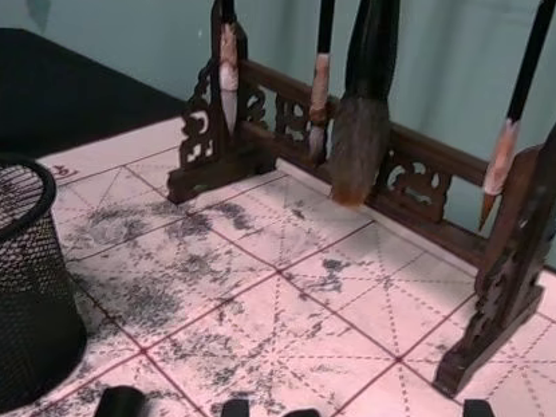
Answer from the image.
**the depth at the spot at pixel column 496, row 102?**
0.364 m

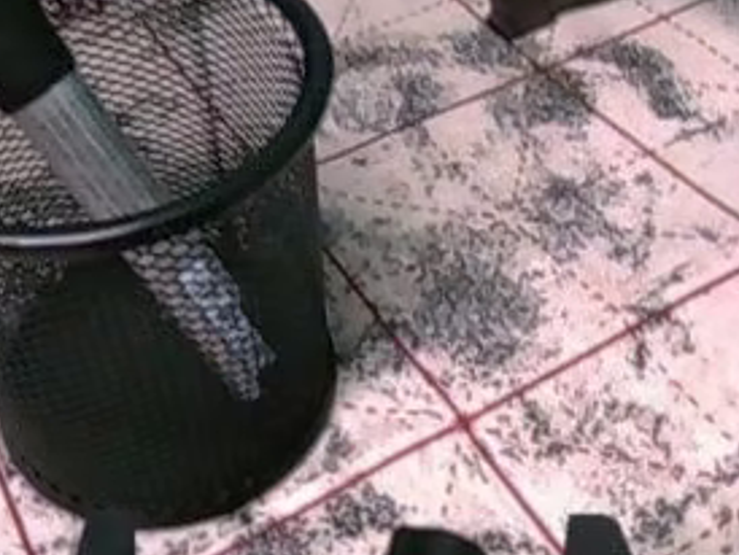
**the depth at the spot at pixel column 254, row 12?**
0.214 m

